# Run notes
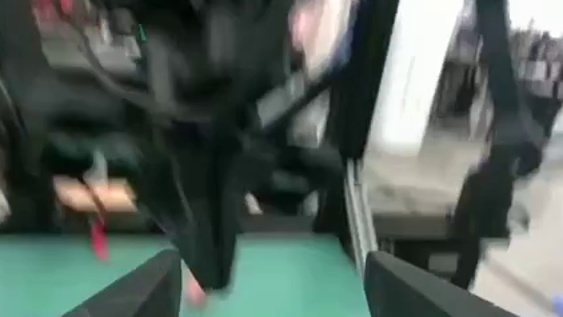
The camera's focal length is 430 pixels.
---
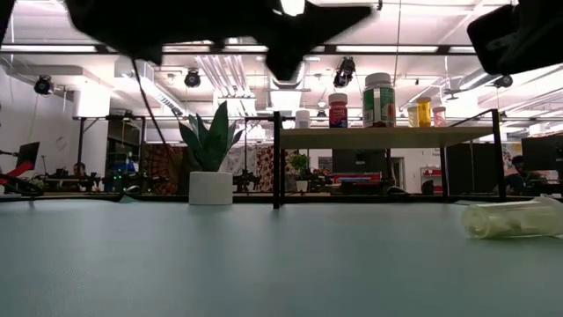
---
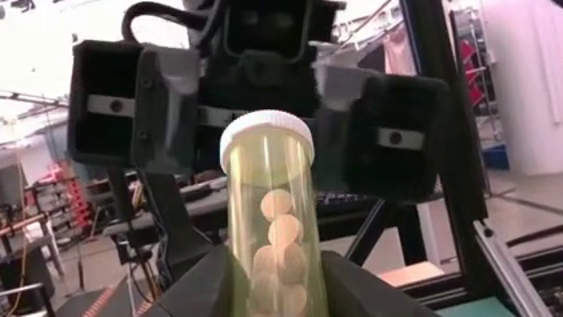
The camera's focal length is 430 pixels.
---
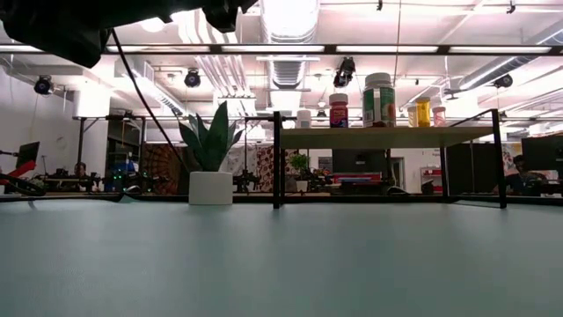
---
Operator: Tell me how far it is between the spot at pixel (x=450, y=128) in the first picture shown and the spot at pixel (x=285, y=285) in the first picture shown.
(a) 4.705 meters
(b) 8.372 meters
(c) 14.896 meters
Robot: a
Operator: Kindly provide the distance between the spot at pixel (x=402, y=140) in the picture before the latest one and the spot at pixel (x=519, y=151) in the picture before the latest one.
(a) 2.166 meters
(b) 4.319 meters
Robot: b
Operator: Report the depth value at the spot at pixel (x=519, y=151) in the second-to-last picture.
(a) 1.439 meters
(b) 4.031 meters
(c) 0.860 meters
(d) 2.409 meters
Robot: b
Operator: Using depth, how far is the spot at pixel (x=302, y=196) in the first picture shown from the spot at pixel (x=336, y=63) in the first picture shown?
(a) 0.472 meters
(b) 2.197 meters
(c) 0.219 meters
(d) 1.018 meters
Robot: c
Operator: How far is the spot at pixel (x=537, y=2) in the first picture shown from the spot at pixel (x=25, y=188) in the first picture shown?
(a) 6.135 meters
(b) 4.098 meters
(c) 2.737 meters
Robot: b
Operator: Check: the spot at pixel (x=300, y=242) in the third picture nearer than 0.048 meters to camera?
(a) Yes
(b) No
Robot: b
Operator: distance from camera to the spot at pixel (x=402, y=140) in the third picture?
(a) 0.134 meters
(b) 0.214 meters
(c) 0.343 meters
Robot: b
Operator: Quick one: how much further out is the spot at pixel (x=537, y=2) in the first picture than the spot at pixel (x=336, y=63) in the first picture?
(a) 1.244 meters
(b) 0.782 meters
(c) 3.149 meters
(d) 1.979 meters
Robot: c
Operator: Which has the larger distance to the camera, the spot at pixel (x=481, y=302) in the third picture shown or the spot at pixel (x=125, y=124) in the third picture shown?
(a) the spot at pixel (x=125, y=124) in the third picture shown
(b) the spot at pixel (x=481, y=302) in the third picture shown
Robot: b
